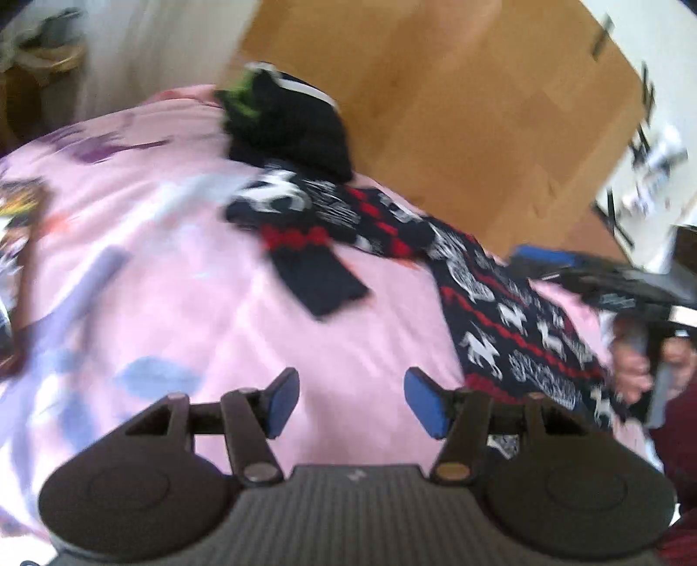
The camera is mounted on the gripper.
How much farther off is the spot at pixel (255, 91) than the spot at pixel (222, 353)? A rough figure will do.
15 cm
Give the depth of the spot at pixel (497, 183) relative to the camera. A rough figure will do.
54 cm
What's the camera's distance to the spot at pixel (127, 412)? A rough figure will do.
11 cm
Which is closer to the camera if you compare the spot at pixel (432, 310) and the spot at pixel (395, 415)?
The spot at pixel (395, 415)
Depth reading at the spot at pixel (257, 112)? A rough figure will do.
28 cm
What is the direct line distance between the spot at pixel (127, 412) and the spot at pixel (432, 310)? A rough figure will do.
26 cm
